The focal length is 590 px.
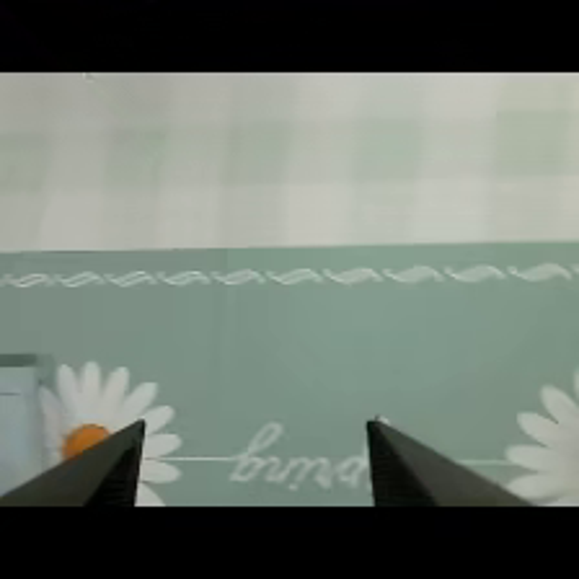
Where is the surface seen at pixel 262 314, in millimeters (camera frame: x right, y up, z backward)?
(7, 5, -375)

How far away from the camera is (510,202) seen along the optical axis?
352mm

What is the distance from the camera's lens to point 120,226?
1.282ft

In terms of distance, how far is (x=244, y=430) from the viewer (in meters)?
0.374

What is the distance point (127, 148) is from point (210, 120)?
5.8cm

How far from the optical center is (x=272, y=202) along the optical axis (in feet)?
1.234

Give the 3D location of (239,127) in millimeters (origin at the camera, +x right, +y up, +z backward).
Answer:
(-8, 124, -379)

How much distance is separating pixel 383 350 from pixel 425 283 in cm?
4.8

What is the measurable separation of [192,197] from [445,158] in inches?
6.25

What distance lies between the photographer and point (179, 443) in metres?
0.381

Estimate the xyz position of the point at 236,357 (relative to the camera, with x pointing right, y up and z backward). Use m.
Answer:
(-0.009, -0.023, -0.376)

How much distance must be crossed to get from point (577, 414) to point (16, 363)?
0.352 metres

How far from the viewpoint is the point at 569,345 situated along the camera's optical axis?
0.346 m

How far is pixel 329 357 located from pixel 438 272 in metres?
0.083

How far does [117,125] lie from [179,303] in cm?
12.6

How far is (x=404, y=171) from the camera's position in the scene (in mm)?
363

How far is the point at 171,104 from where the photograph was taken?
1.266 feet

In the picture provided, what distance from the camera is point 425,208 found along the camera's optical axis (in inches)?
14.19
